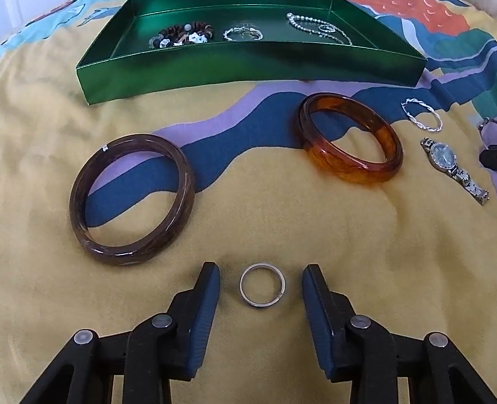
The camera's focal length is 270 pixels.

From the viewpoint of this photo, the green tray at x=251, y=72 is 7.2 inches away.
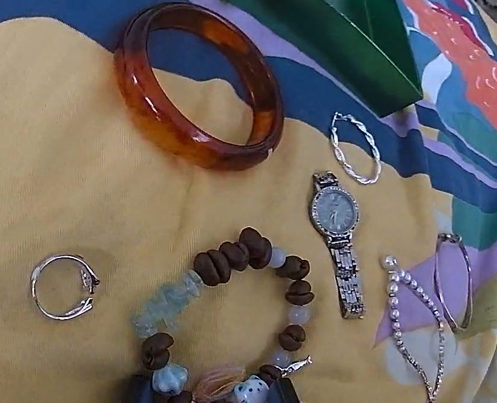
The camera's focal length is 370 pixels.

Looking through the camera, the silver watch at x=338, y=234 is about 6.4 inches away.
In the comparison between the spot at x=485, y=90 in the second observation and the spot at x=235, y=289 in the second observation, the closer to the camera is the spot at x=235, y=289 in the second observation.
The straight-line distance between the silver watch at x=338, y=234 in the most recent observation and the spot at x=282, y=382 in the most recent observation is 3.1 inches.
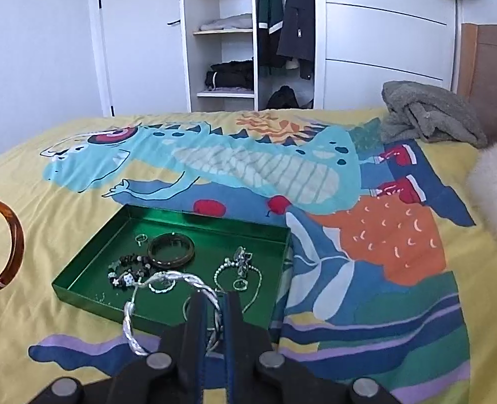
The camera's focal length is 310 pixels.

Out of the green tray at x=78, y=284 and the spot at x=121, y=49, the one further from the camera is the spot at x=121, y=49.
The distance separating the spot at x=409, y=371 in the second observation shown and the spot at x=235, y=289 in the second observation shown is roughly 4.2 inches.
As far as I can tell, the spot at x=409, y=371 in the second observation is 6.2 inches from the camera.
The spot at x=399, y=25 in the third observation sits 47.0 inches from the camera.
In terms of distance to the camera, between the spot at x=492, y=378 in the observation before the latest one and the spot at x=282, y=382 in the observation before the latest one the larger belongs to the spot at x=492, y=378 in the observation before the latest one.
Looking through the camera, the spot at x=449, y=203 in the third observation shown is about 17.5 inches away.
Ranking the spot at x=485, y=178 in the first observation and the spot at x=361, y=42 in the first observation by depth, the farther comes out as the spot at x=361, y=42 in the first observation.
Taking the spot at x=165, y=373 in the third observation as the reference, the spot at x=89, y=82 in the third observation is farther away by 86.8 inches.
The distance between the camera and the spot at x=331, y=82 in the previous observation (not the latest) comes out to 8.0 inches.
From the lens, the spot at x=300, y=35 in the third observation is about 54.4 inches away.
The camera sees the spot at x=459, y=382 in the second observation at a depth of 7.3 inches.
